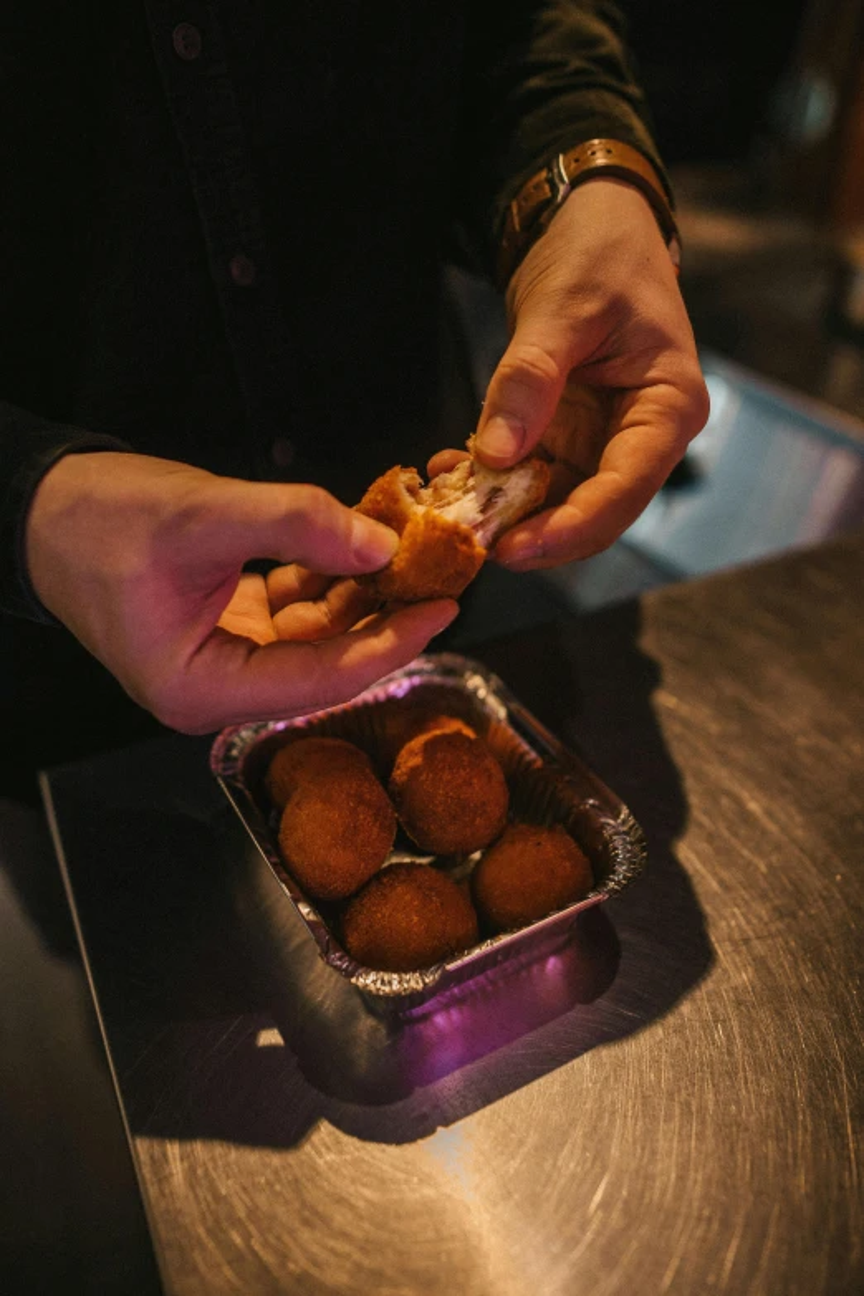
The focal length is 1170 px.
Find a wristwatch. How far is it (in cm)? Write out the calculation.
Position in the image: (565, 182)
Endpoints: (504, 222), (656, 172)
Apparent size = √((656 − 504)² + (222 − 172)²) = 160 px
True size ≈ 6.5 cm
Distance from the camera = focal length × true size ÷ apparent size = 1170 × 6.5 ÷ 160 = 47.5 cm
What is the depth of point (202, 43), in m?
0.419
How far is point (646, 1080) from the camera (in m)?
0.371
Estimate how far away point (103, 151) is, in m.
0.441
